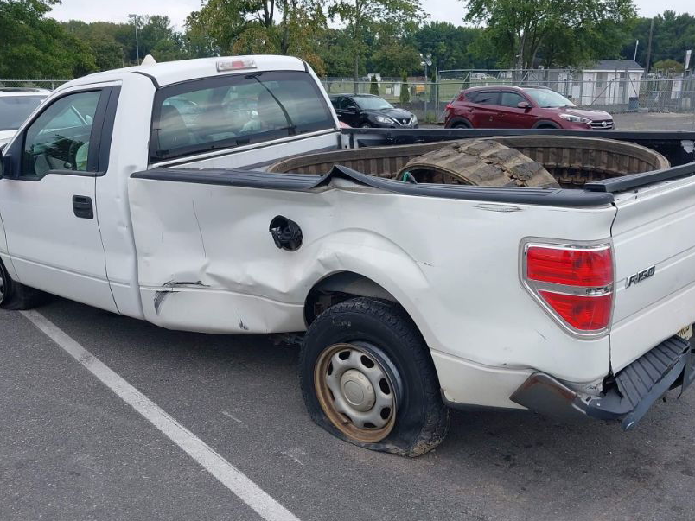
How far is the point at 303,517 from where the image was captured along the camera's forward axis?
299 centimetres

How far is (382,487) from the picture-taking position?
10.5 feet

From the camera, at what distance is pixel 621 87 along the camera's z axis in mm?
35298

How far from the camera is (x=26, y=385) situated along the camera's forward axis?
4.38 metres

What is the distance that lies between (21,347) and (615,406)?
401 centimetres

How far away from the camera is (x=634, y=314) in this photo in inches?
110

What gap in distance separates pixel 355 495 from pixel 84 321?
10.4 ft

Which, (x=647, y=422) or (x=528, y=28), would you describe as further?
(x=528, y=28)

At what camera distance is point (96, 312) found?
224 inches

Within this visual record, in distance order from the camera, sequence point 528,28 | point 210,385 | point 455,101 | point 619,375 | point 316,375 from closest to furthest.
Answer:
point 619,375 → point 316,375 → point 210,385 → point 455,101 → point 528,28

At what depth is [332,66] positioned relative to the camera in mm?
71177

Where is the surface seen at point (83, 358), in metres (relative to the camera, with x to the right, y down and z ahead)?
(-1.77, 0.66, 4.79)

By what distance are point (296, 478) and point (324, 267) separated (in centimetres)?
98

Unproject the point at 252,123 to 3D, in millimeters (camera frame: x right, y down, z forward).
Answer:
(-637, -925, 4797)

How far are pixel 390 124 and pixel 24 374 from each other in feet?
57.8

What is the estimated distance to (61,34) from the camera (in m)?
29.8

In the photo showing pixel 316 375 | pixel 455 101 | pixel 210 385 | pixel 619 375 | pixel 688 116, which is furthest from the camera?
pixel 688 116

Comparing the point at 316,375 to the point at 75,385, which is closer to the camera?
the point at 316,375

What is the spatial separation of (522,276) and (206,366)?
101 inches

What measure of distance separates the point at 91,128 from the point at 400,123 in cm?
1779

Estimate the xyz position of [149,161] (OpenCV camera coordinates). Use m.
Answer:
(-1.16, -0.58, 4.18)

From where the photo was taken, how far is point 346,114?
21.9 meters

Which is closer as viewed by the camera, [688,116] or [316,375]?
[316,375]
